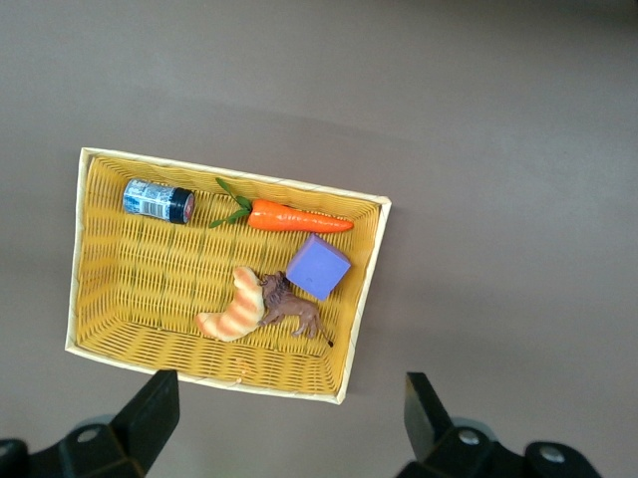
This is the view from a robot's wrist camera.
- What's the distance to the yellow basket @ 101,300 from the camera position?
- 550 millimetres.
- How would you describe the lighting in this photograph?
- Soft and rather dim, with faint shadows
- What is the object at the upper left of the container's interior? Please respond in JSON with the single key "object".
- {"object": "small cylindrical container with a blue label and a dark cap"}
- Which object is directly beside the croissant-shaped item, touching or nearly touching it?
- The brown animal figurine
